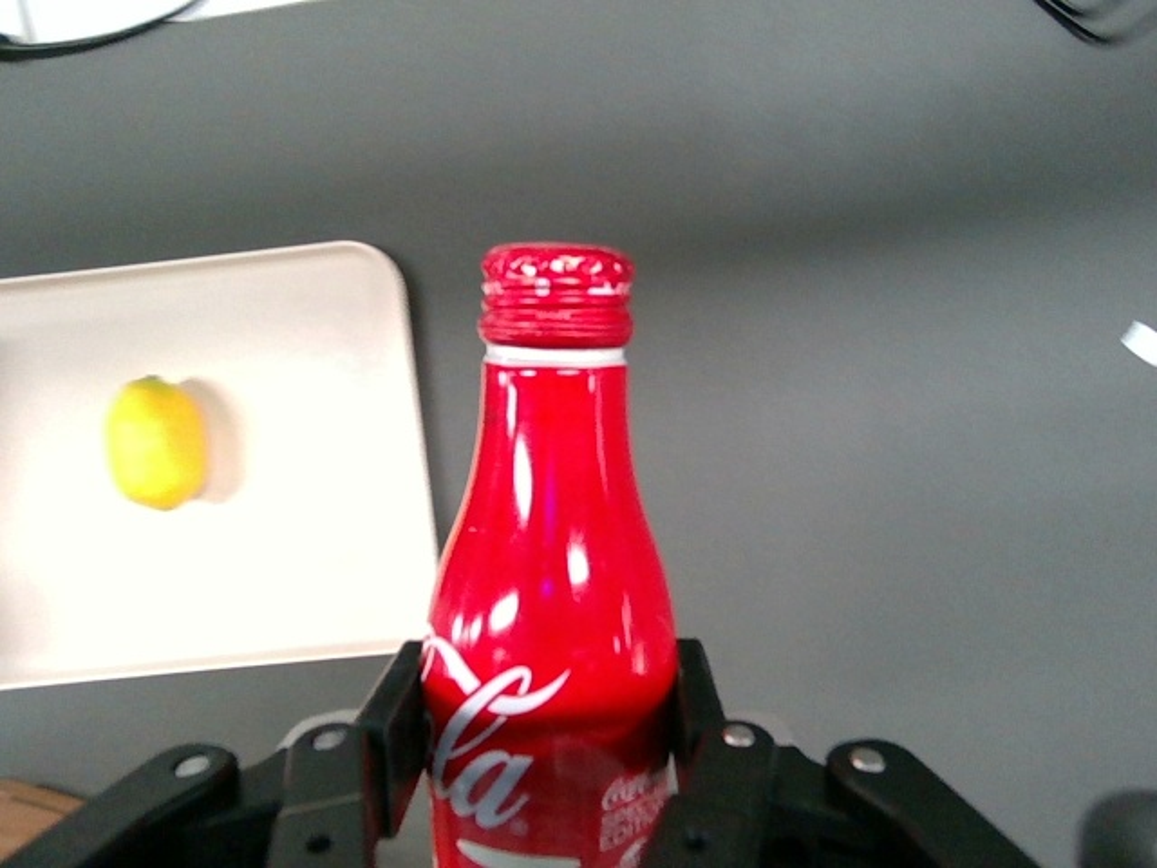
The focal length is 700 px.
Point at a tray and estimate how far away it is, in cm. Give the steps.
Position in the image: (302, 552)
Edge pixels: (185, 261), (223, 666)
Apparent span = sqrt((223 - 185)**2 + (666 - 261)**2) = 407 px
Actual span ~ 26.6 cm
Distance = focal length * actual span / apparent span = 700 * 26.6 / 407 = 45.7 cm
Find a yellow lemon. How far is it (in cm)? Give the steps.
Position in the image: (154, 425)
Edge pixels: (156, 377), (156, 509)
Apparent span = 509 - 377 = 132 px
Actual span ~ 8.1 cm
Distance = focal length * actual span / apparent span = 700 * 8.1 / 132 = 43.0 cm
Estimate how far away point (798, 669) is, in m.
0.463
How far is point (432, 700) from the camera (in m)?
0.131
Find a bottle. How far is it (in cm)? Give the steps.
Position in the image: (548, 655)
Edge pixels: (443, 556), (658, 556)
Apparent span = 658 - 443 = 215 px
Actual span ~ 4.1 cm
Distance = focal length * actual span / apparent span = 700 * 4.1 / 215 = 13.3 cm
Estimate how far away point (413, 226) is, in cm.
44.2
